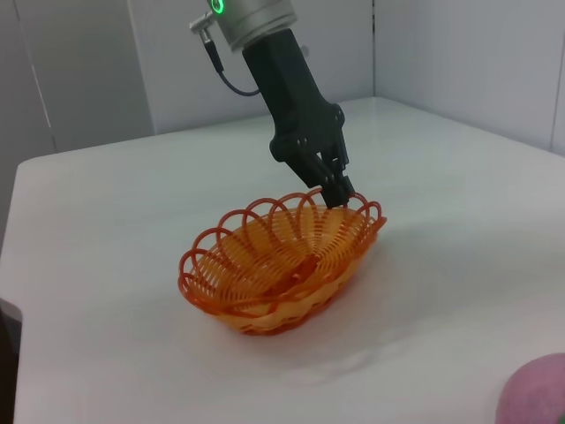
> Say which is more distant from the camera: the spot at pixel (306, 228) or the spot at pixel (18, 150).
spot at pixel (18, 150)
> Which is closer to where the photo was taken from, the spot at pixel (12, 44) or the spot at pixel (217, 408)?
spot at pixel (217, 408)
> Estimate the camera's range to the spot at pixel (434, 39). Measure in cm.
78.9
